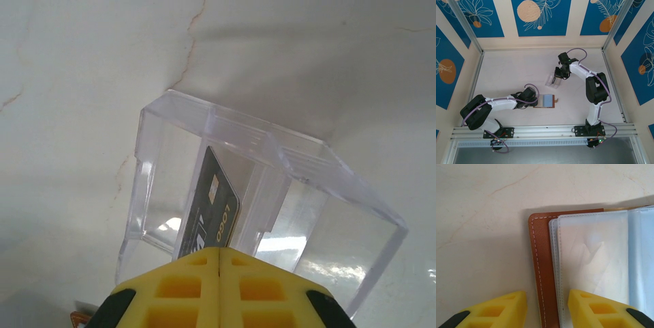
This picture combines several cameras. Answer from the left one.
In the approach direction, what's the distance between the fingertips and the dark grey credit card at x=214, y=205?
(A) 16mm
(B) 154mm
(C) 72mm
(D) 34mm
D
